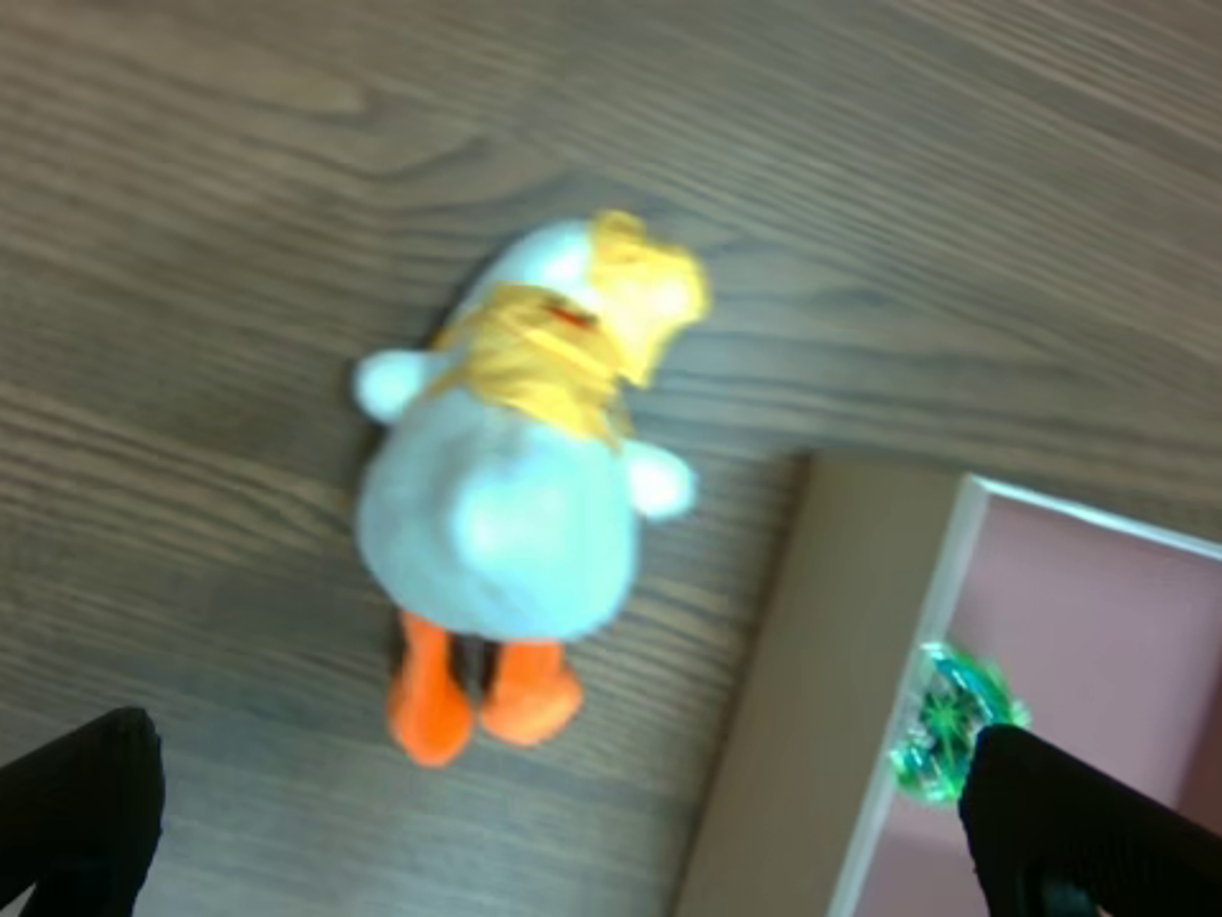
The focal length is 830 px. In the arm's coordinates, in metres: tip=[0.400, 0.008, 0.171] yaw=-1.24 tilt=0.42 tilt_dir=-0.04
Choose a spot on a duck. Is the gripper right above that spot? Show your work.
Duck: at (518, 485)
Where the gripper would land: (493, 569)
Error right in the picture ≈ 0.006 m
Error up in the picture ≈ 0.020 m
Picture right, in the arm's axes = (cos(yaw), sin(yaw)) = (cos(-1.24), sin(-1.24)) = (0.325, -0.946)
Picture up, in the arm's axes = (-sin(yaw), cos(yaw)) = (0.946, 0.325)
Move = error right · picture right + error up · picture up = 0.006 · (0.325, -0.946) + 0.020 · (0.946, 0.325) = (0.021, 0.001) m
New position = tip + move = (0.400, 0.008) + (0.021, 0.001) = (0.421, 0.009) m
Length of the move = √(0.021² + 0.001²) = 0.021 m
Lined up (within 0.02 m)? 0.021 ≥ 0.02, so no
